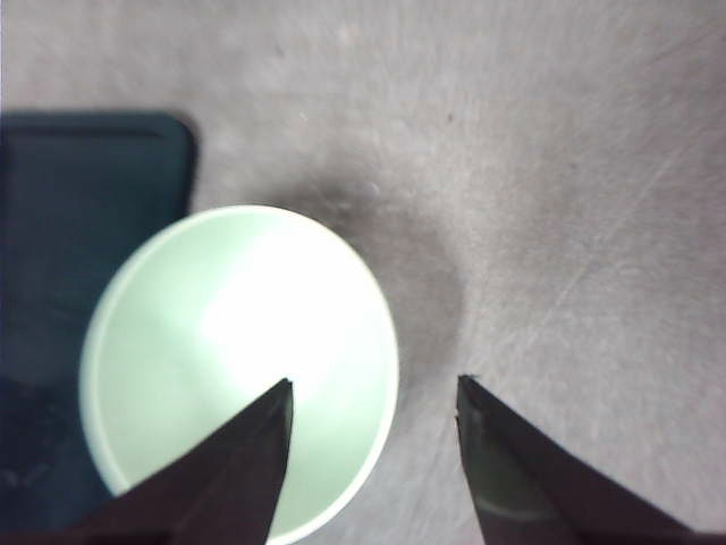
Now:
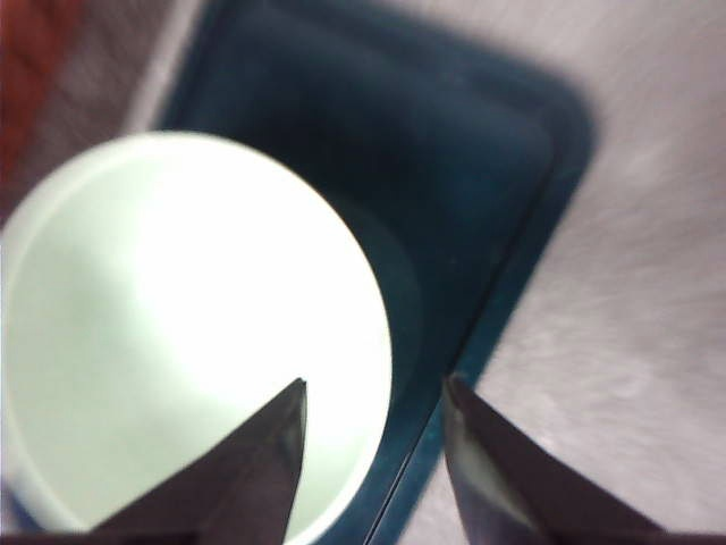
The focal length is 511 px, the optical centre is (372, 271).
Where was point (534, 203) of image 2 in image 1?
[165, 186]
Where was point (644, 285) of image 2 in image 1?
hidden
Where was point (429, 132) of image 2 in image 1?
[97, 168]
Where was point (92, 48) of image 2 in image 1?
out of view
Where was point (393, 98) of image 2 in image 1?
[72, 157]
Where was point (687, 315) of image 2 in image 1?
hidden
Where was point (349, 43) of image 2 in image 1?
[41, 136]
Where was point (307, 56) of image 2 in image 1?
[20, 152]
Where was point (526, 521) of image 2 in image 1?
on the gripper
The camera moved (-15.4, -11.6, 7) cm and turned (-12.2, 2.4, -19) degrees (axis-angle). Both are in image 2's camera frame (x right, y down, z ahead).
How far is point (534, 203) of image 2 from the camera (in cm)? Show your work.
Match in image 1: (165, 186)
Lens distortion: small
With the camera's turn undone = (165, 186) rotated by (12.2, -2.4, 19) degrees = (185, -7)
Parallax in x = 185 − 534 = -349 px
Pixels from centre = 185 − 372 = -187 px
Depth = (focal length × move right − pixels from centre × move ahead) ÷ parallax = (511 × (-15.4) − (-187) × 7) ÷ (-349) = (-7869.4 − (-1309)) ÷ (-349) = -6560.4 ÷ (-349) = 18.8 cm
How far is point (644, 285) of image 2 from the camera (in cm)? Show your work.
Match in image 1: hidden, so can't triangulate
Estimated depth ≈ 19.0 cm
